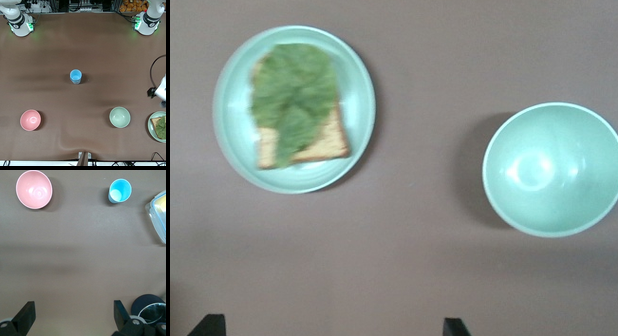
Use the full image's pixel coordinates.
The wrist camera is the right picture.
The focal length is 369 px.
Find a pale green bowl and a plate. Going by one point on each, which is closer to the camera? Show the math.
Pale green bowl: at (554, 167), depth ~ 40.6 cm
Plate: at (231, 110), depth ~ 46.3 cm
Comparison: 40.6 < 46.3
Answer: pale green bowl
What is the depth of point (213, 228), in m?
0.498
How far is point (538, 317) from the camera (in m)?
0.434
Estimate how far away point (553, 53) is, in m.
0.410
